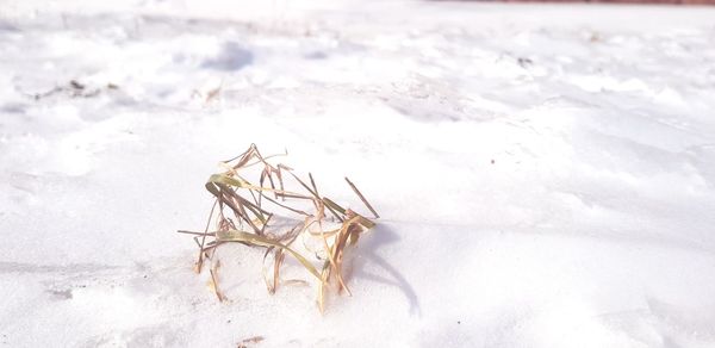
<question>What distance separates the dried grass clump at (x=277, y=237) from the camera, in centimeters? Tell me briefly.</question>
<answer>The estimated depth of the dried grass clump at (x=277, y=237) from the camera is 80.3 cm.</answer>
